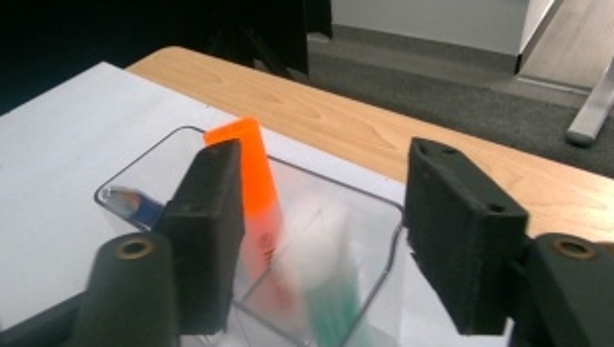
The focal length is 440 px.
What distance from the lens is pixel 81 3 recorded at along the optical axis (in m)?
1.107

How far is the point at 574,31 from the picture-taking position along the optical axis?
5.395 ft

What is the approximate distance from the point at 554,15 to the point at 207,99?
176.7cm

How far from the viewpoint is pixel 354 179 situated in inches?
12.79

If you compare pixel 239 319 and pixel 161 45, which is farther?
pixel 161 45

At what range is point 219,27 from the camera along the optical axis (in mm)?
1399

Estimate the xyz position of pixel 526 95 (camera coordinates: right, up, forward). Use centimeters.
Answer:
(70.1, 25.1, 141.3)

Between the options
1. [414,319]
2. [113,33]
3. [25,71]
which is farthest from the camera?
[113,33]

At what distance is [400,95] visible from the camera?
1.496 meters

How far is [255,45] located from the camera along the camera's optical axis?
1.381 metres

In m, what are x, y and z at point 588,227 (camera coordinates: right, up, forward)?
(0.183, -0.035, 0.293)

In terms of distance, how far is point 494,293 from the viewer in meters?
0.080

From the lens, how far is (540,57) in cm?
153.0

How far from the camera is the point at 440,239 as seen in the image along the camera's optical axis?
0.089 meters

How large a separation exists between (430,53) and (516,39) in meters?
0.304

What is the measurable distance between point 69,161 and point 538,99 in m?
1.403

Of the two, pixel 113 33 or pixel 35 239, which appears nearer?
pixel 35 239

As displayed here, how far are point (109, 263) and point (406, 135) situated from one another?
1.129ft

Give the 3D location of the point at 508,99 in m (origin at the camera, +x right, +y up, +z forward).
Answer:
(0.644, 0.239, 1.414)

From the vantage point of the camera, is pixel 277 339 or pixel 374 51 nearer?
pixel 277 339

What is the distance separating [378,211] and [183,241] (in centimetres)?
10.8

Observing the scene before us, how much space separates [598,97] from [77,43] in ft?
4.859

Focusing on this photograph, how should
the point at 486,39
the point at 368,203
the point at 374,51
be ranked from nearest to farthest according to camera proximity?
the point at 368,203, the point at 486,39, the point at 374,51
